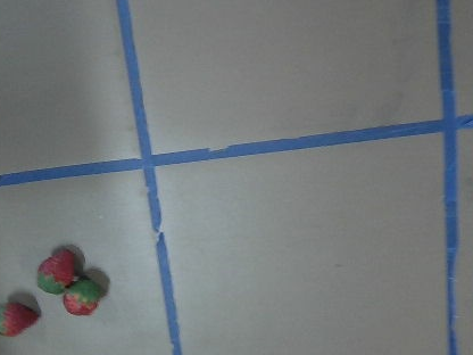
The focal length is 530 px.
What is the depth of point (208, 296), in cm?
47.0
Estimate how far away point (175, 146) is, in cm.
44.1
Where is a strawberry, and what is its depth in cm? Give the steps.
Pixel: (13, 318)
Endpoints: (16, 303), (16, 335)
Size in pixels = 335 - 303 = 32 px
True size ≈ 2.8 cm
Distance from the camera = focal length · true size / size in pixels = 530 · 2.8 / 32 = 46.4 cm
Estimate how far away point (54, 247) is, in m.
0.478
